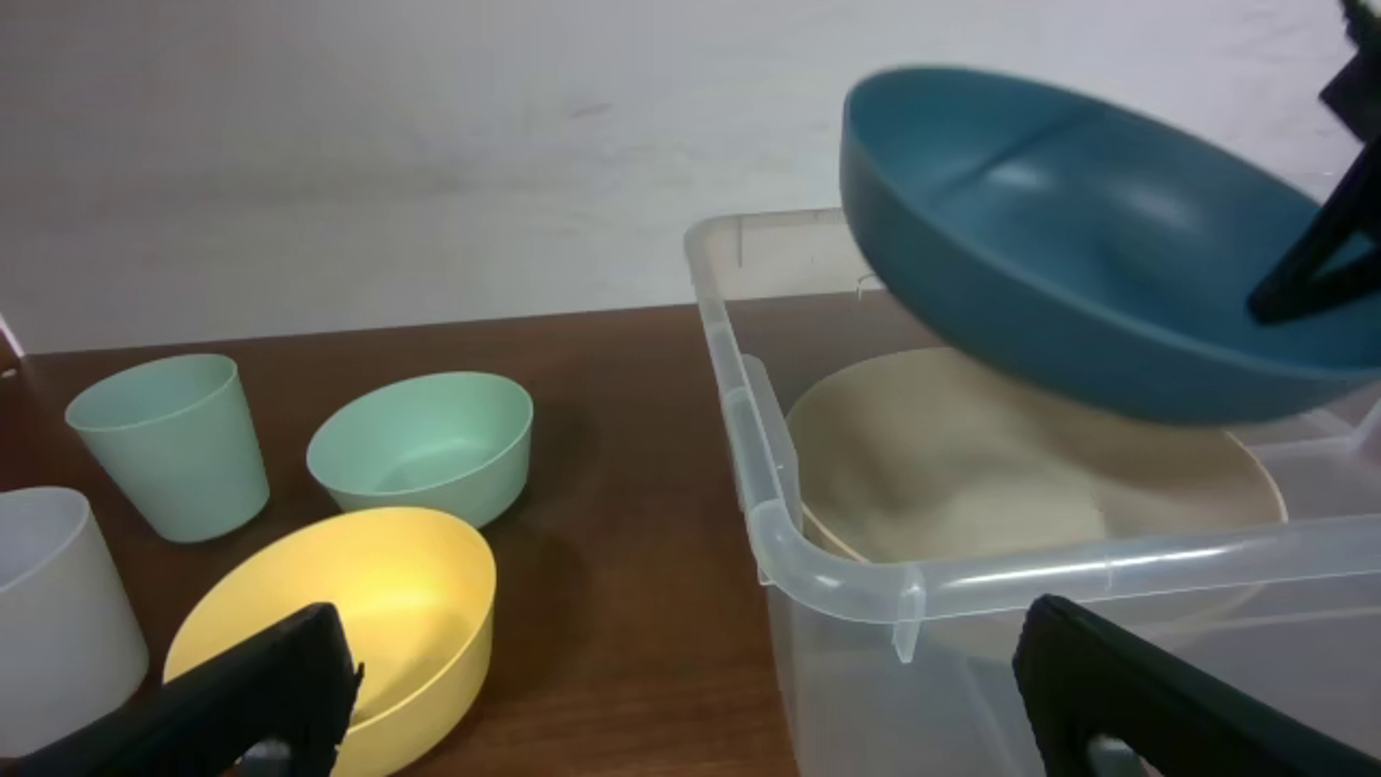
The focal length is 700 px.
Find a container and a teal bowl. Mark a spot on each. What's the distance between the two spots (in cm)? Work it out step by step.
Container: at (780, 333), depth ≈ 40.6 cm
Teal bowl: at (424, 445), depth ≈ 42.4 cm
Offset across the image ≈ 22.4 cm
Depth offset = 42.4 - 40.6 = 1.8 cm
Straight-line distance = √(offset across the image² + depth offset²) = √(22.4² + 1.8²) = 22.5 cm
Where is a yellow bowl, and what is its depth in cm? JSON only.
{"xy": [395, 562], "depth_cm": 31.7}
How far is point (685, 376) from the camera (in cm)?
51.0
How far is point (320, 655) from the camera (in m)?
0.087
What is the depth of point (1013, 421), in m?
0.381
